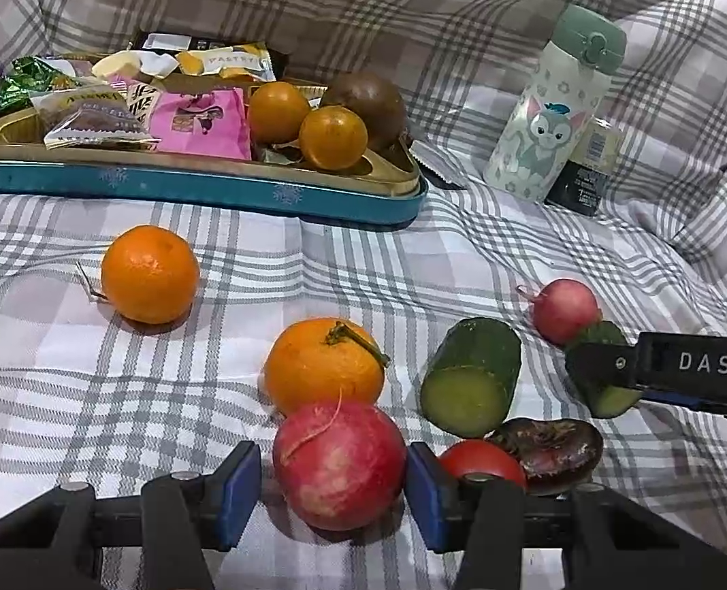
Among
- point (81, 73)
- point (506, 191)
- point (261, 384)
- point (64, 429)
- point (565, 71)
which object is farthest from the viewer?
point (506, 191)

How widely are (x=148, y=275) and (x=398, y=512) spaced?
12.6 centimetres

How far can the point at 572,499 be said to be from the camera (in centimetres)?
9.0

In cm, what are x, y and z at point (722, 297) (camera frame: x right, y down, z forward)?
(36.7, -0.5, 42.3)

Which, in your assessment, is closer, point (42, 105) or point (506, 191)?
point (42, 105)

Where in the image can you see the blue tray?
[195,184]

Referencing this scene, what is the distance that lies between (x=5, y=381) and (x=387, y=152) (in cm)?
26.7

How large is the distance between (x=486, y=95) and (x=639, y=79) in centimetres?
16.2

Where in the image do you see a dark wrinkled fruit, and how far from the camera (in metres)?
(549, 446), 0.172 metres

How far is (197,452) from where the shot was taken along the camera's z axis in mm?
155

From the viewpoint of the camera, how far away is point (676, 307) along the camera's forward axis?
1.125ft

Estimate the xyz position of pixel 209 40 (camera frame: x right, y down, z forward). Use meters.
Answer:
(-0.131, -0.227, 0.392)

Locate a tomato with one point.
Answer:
(481, 467)

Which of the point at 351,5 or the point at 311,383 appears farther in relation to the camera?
the point at 351,5

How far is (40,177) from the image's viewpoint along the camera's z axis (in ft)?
0.772

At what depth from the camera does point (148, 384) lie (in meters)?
0.170

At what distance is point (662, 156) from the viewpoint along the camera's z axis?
0.450 meters

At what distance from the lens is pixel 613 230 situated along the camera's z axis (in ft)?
1.434

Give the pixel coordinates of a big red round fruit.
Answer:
(340,477)

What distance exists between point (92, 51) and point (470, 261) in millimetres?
374

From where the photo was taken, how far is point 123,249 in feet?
0.587
